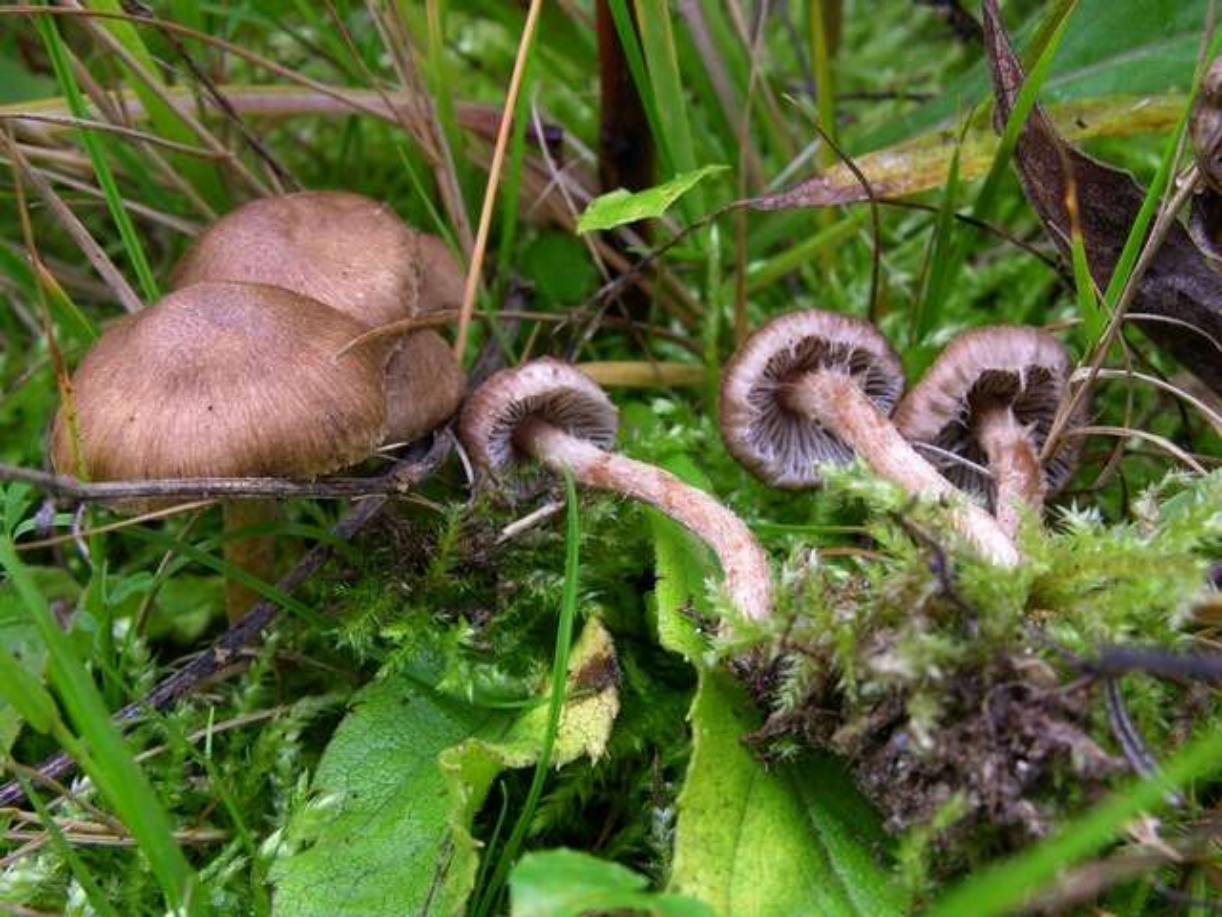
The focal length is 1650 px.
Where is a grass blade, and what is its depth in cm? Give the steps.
Location: (98, 157)
Edge pixels: (44, 16), (155, 298)
Size in pixels = sqrt((155 - 44)^2 + (298 - 16)^2) = 303 px
Real size ≈ 3.2 cm
Depth = focal length * real size / size in pixels = 1650 * 3.2 / 303 = 17.4 cm
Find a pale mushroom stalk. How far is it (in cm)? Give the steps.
Location: (589, 453)
Edge pixels: (485, 384), (768, 575)
Size in pixels = sqrt((768 - 485)^2 + (575 - 384)^2) = 341 px
Real size ≈ 3.6 cm
Depth = focal length * real size / size in pixels = 1650 * 3.6 / 341 = 17.4 cm
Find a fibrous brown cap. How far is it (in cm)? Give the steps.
Location: (224, 390)
Edge pixels: (60, 409), (380, 375)
Size in pixels = sqrt((380 - 60)^2 + (409 - 375)^2) = 322 px
Real size ≈ 3.0 cm
Depth = focal length * real size / size in pixels = 1650 * 3.0 / 322 = 15.4 cm
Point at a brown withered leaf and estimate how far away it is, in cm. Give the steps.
Location: (972, 151)
Edge pixels: (751, 205), (1182, 102)
Size in pixels = sqrt((1182 - 751)^2 + (205 - 102)^2) = 443 px
Real size ≈ 4.9 cm
Depth = focal length * real size / size in pixels = 1650 * 4.9 / 443 = 18.3 cm
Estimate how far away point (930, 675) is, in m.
0.14
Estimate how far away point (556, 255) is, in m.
0.21
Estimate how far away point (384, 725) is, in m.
0.16
